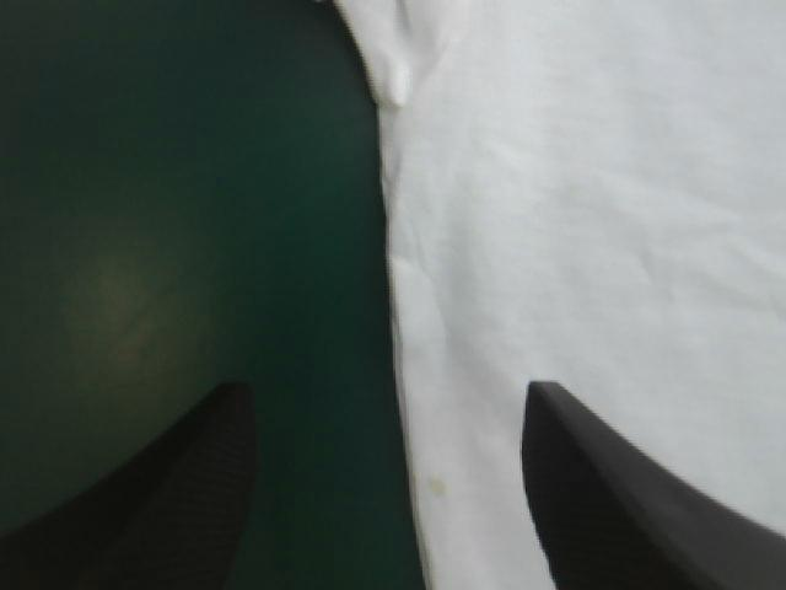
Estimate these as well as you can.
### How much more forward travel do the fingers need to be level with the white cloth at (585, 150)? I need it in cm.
roughly 4.6 cm

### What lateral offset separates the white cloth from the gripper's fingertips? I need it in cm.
4.7 cm to the right

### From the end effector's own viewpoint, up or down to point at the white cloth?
up

